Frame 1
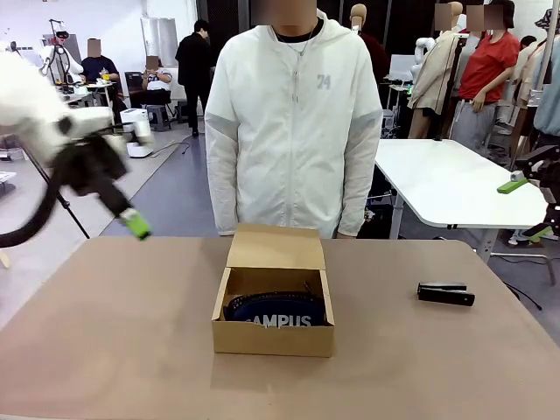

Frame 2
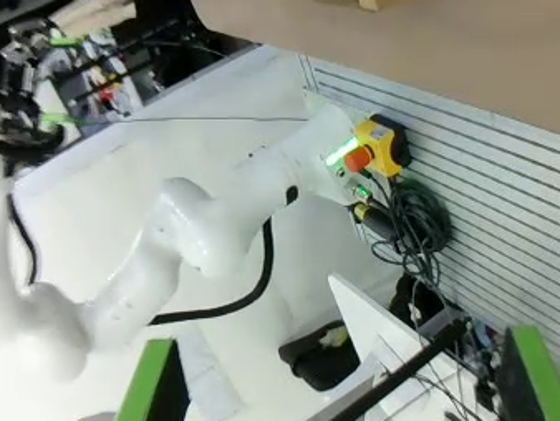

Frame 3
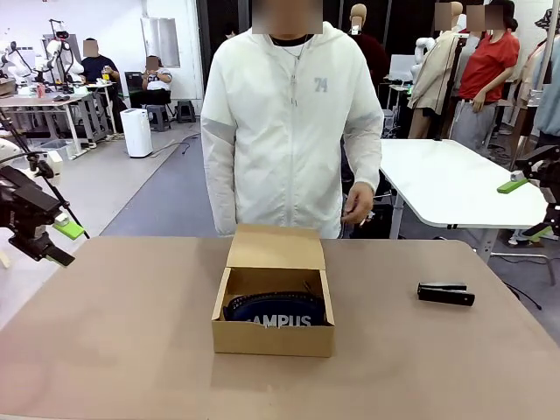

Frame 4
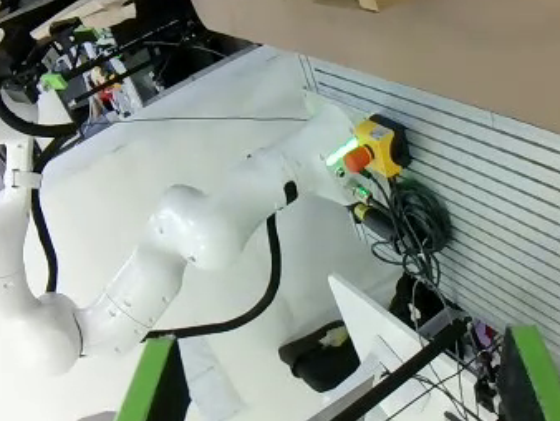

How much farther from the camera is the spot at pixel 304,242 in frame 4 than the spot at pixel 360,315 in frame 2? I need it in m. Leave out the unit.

1.05

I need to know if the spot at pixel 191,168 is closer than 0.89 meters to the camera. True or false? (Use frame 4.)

False

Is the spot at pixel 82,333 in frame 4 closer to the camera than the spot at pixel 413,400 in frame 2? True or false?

True

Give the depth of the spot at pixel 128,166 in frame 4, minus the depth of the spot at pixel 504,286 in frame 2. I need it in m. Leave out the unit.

1.10

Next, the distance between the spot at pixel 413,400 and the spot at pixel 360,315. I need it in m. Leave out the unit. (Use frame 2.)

0.25

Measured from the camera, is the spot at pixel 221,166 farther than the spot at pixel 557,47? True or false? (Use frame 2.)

True

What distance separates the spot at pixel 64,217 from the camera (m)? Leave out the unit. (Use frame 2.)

2.01

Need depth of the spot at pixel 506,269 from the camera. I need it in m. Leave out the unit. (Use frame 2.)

0.92

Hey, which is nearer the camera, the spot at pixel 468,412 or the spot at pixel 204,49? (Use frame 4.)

spot at pixel 468,412

